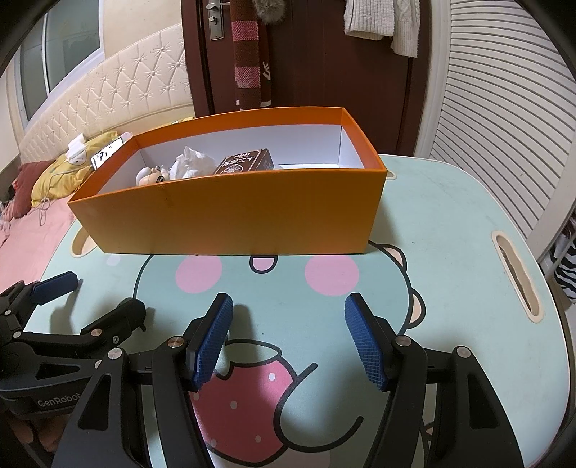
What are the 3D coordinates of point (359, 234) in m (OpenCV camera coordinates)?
(0.046, -0.004, 0.135)

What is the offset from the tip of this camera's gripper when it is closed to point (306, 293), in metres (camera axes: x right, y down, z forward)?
(0.012, -0.004, 0.003)

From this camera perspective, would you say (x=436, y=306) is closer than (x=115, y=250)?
Yes

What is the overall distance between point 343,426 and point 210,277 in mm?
123

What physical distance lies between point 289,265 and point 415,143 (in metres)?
0.794

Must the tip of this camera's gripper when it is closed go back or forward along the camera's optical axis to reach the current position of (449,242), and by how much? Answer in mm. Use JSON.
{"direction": "forward", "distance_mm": 23}

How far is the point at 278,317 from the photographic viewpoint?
12.3 centimetres

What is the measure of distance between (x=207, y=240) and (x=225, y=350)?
2.85 inches

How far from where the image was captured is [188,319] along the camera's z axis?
12.2 cm

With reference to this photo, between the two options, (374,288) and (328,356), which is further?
(374,288)

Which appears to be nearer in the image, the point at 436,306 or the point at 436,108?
the point at 436,306

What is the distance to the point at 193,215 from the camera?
125mm

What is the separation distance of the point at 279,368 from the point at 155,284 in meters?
0.106

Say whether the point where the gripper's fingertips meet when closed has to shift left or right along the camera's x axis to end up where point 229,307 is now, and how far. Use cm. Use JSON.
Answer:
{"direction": "left", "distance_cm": 3.1}

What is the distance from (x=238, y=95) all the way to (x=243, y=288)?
629 mm

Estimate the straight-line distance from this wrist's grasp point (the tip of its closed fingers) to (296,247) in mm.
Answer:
37

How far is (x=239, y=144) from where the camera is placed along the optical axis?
0.214m

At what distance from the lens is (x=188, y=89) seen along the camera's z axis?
59.3 centimetres

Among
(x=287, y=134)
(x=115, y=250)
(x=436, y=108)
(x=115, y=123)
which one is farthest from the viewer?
(x=115, y=123)

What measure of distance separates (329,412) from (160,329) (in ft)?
0.362

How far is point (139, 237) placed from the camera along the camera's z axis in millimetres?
144

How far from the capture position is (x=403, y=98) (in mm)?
558

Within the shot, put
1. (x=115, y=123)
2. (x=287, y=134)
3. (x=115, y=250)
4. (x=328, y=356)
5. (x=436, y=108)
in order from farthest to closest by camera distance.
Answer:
(x=115, y=123) > (x=436, y=108) > (x=287, y=134) > (x=115, y=250) > (x=328, y=356)

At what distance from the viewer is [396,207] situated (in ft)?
0.607

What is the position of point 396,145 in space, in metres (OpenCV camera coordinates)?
(0.408, -0.352, 0.691)

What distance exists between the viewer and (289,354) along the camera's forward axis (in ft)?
0.351

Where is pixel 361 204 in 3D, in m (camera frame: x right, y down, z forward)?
(0.041, -0.020, 0.116)
